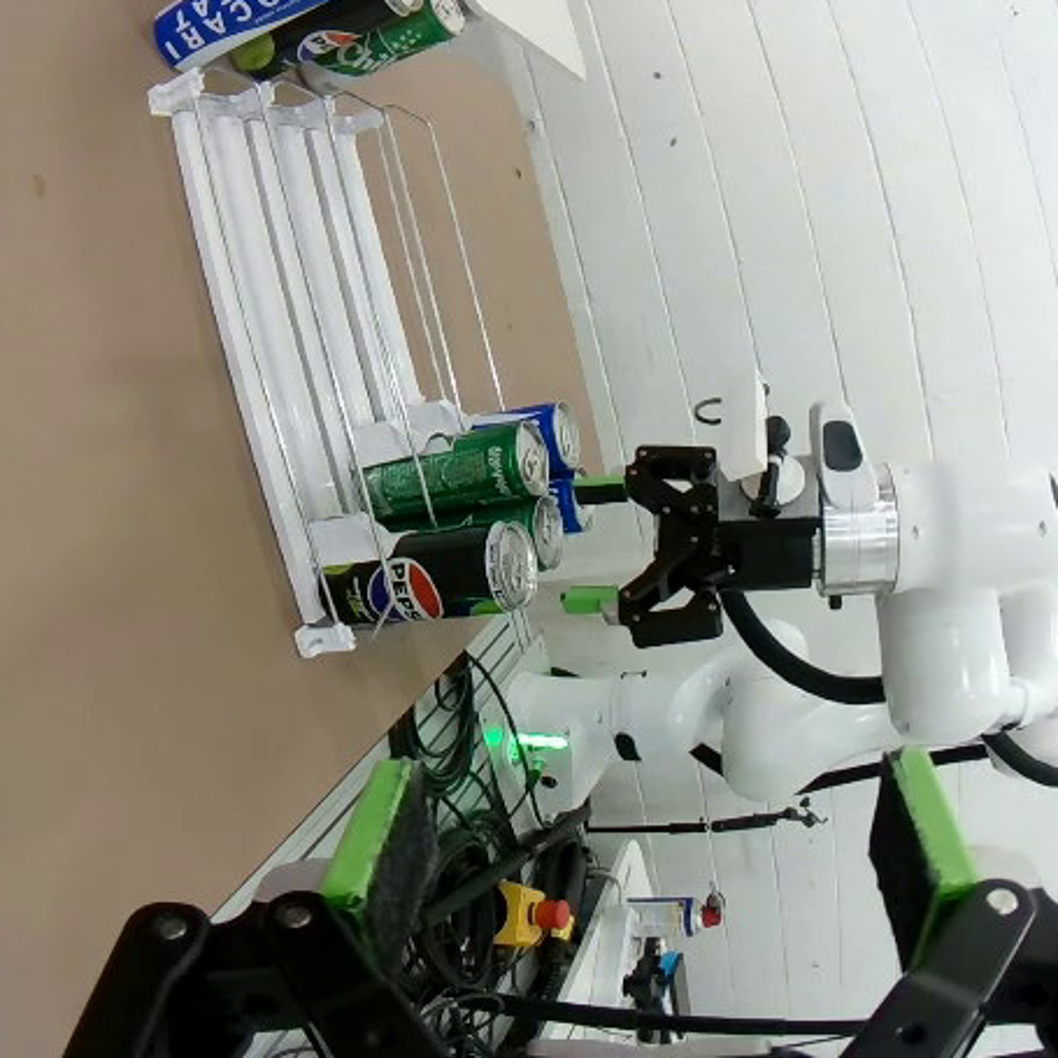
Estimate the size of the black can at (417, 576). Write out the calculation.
Actual size ≈ 13.4 cm
Edges: (326, 587), (535, 564)
Size in the image = sqrt((535 - 326)^2 + (587 - 564)^2) = 210 px
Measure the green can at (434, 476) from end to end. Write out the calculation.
Actual size ≈ 12.9 cm
Edges: (368, 489), (547, 456)
Size in the image = sqrt((547 - 368)^2 + (489 - 456)^2) = 182 px
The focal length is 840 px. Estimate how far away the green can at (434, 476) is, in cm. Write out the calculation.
Depth = focal length * actual size / size in the image = 840 * 12.9 / 182 = 59.5 cm
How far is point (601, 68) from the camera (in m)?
1.859
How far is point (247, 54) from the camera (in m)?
0.514
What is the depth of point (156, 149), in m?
0.450
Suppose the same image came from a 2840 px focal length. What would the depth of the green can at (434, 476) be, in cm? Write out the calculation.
Depth = focal length * actual size / size in the image = 2840 * 12.9 / 182 = 201.3 cm
